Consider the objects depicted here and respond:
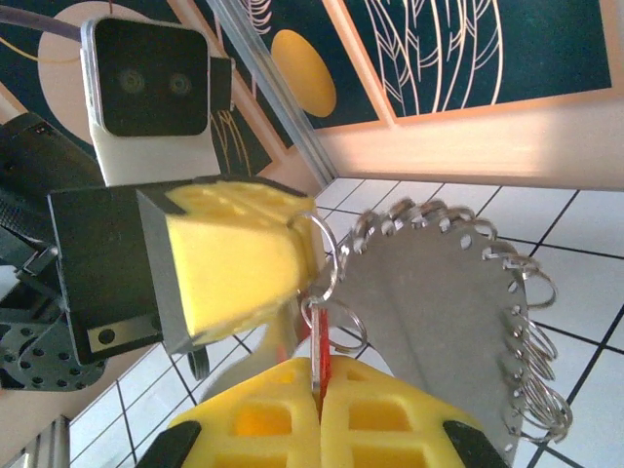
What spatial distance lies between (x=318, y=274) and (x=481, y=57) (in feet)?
1.563

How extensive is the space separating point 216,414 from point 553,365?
0.349 m

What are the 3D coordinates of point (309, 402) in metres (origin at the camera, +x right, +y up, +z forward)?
(0.000, -0.030, 0.069)

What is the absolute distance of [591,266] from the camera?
376mm

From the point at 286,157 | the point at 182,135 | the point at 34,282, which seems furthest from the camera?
the point at 286,157

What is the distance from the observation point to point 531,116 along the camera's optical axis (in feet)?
1.541

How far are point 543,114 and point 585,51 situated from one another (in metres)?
0.084

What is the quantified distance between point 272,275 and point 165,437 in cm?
4.8

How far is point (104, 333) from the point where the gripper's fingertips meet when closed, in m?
0.099

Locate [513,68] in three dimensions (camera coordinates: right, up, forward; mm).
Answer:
(237, 199, 448)

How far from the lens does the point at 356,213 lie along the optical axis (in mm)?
708

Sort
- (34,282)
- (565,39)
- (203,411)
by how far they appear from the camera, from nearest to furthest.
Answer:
(203,411), (34,282), (565,39)

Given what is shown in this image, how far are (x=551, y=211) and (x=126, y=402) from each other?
0.683m

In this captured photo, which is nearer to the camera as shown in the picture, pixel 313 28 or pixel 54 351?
pixel 54 351

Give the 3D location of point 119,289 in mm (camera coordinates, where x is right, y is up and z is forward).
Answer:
(-74, -20, 147)

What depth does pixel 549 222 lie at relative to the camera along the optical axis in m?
0.446

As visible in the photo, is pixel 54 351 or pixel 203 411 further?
pixel 54 351

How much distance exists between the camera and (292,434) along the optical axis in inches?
2.37

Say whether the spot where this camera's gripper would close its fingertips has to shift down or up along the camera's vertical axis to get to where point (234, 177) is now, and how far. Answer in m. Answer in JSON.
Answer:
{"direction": "up", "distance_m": 0.059}

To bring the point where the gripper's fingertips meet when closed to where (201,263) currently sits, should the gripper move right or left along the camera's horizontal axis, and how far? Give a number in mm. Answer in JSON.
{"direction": "left", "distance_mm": 32}

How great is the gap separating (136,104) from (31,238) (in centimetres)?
11.6

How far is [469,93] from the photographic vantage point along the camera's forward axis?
1.676 ft

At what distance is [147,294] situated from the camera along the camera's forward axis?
0.154m

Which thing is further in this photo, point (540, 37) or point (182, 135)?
point (540, 37)

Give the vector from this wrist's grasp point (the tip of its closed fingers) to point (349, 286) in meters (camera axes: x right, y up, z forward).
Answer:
(0.008, 0.021, 0.014)

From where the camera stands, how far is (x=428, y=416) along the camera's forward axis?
0.064 metres

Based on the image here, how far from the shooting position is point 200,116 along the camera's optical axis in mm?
160
